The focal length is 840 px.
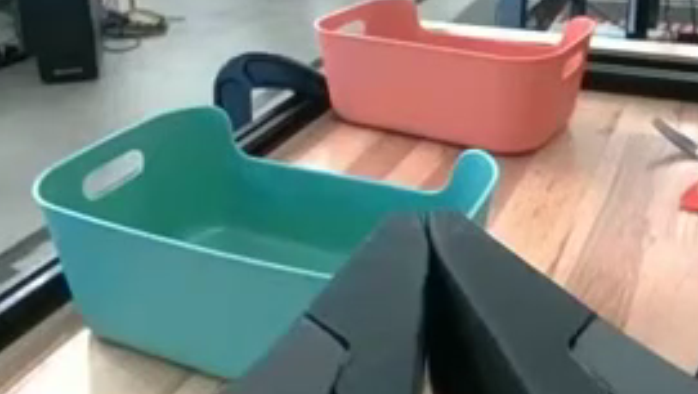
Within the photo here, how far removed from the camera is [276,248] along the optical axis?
1.595ft

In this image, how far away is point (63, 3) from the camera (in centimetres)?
352.8

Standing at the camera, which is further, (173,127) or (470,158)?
(173,127)

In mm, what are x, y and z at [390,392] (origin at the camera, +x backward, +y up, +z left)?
(-62, -14, -3)

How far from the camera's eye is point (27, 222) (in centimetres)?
241.9

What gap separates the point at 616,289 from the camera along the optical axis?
453 mm

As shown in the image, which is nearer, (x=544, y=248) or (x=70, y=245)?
(x=70, y=245)

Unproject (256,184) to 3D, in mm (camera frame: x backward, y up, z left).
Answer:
(-492, 8, 54)

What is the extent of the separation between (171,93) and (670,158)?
293.0 centimetres

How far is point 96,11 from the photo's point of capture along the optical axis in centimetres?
360.7

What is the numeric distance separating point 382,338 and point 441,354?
0.071 feet

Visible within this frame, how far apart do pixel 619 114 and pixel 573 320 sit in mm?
647

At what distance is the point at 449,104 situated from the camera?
24.85 inches

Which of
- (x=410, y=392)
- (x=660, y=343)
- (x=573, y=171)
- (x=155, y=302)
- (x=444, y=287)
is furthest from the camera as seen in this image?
(x=573, y=171)

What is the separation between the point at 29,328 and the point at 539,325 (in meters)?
0.401

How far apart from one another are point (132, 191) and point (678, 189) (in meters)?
0.352

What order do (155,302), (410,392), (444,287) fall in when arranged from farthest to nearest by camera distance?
(155,302)
(444,287)
(410,392)

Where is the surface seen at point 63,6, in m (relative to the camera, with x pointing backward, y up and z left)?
(-3.529, 0.821, 1.230)

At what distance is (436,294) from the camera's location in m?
0.087

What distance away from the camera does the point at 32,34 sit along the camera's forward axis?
11.720 feet

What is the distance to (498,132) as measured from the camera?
2.050 feet

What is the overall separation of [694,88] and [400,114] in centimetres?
26.2

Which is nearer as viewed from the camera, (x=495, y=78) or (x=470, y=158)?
(x=470, y=158)
